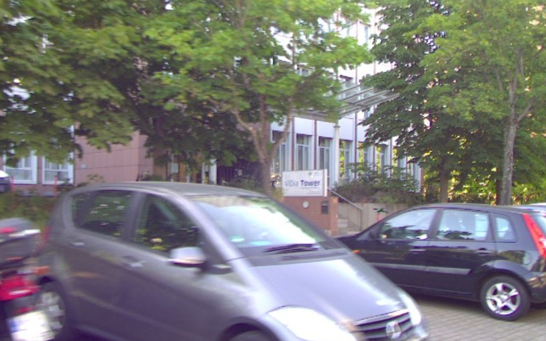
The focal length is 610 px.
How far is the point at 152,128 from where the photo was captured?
1680 cm

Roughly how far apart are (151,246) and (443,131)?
2283 cm

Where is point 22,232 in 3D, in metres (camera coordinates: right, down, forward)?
(-1.58, 0.37, 3.65)

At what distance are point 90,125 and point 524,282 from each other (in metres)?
8.51

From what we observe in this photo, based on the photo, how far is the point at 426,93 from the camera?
27.3 m

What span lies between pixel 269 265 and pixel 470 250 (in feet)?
16.4

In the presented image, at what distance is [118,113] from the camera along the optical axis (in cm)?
1427

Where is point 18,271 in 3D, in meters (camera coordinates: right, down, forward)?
(-1.68, 0.63, 3.80)

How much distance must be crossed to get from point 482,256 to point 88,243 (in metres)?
5.43

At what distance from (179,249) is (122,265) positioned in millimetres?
926

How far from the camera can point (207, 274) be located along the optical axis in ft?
14.8

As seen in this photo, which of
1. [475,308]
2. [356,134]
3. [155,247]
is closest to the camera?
[155,247]

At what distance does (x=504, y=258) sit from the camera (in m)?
8.34

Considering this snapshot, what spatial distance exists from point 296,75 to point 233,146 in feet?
21.6

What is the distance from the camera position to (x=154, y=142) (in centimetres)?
1617

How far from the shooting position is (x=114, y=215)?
5291mm

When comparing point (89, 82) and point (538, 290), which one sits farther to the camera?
point (89, 82)

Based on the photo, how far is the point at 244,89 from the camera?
15.3 meters

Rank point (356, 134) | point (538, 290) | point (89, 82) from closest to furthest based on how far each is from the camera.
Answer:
point (538, 290) < point (89, 82) < point (356, 134)

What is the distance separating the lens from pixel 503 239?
845 centimetres

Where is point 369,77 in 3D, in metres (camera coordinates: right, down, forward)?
(4.11, -3.96, 28.18)

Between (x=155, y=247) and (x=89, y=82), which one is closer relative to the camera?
(x=155, y=247)

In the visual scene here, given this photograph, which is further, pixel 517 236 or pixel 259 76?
pixel 259 76
